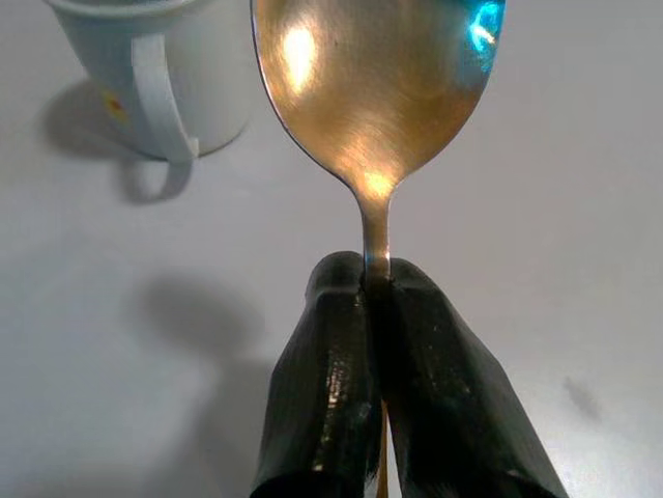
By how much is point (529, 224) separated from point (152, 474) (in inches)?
7.21

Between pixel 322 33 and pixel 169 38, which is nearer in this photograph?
pixel 322 33

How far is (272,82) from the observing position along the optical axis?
9.8 cm

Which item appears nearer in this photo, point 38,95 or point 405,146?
point 405,146

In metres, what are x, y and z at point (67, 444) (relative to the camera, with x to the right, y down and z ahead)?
(-0.088, 0.067, 0.141)

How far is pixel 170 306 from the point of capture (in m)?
0.170

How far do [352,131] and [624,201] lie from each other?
0.570 feet

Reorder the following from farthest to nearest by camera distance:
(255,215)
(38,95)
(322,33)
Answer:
(38,95) → (255,215) → (322,33)

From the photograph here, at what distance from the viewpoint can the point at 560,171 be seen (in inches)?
8.44

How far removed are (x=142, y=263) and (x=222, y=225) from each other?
0.123 ft

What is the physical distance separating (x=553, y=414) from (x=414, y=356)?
4.60 inches

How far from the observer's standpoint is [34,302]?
6.72 inches

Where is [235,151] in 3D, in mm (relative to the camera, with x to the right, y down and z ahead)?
(-49, -48, 218)

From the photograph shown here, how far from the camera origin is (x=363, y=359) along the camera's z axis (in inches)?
2.48

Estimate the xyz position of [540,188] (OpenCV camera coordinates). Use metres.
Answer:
(0.105, -0.028, 0.208)

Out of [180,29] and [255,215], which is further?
[255,215]

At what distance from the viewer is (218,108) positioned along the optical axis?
0.202m

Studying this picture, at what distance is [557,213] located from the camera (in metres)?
0.200

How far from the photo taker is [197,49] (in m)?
0.170

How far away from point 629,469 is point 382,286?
0.122 m

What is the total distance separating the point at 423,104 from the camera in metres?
0.101

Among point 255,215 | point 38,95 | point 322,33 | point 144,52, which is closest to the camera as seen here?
point 322,33

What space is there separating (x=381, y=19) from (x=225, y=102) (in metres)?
0.125
